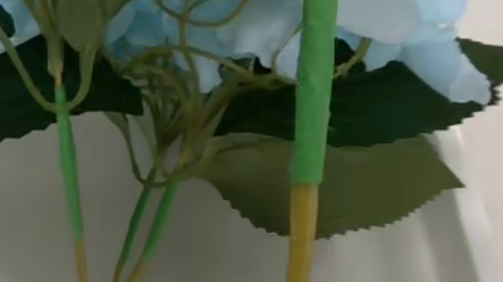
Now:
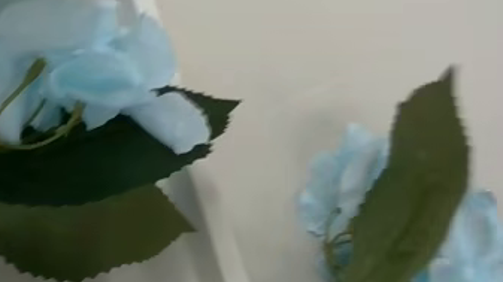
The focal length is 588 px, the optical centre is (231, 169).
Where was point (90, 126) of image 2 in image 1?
[369, 67]
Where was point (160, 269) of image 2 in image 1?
[392, 240]
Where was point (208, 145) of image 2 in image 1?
[496, 95]
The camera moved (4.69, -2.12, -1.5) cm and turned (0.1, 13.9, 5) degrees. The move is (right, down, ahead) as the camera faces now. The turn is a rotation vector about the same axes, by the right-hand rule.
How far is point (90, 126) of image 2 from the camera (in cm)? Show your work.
Same point in image 1: (369, 67)
Lens distortion: small
Without the rotation = (369, 67) rotated by (-0.1, -13.9, -5) degrees = (215, 65)
Shift in x = 215 - 90 = 125 px
Pixels from centre = 215 - 231 = -16 px
Depth = (focal length × move right - pixels from centre × move ahead) / shift = (588 × 4.69 - (-16) × (-1.5)) / 125 = (2757.72 - 24) / 125 = 2733.72 / 125 = 21.9 cm
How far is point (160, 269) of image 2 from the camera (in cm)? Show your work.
Same point in image 1: (392, 240)
Lens distortion: small
Without the rotation = (392, 240) rotated by (-0.1, -13.9, -5) degrees = (251, 231)
Shift in x = 251 - 160 = 91 px
Pixels from centre = 251 - 231 = 20 px
Depth = (focal length × move right - pixels from centre × move ahead) / shift = (588 × 4.69 - 20 × (-1.5)) / 91 = (2757.72 - (-30)) / 91 = 2787.72 / 91 = 30.6 cm
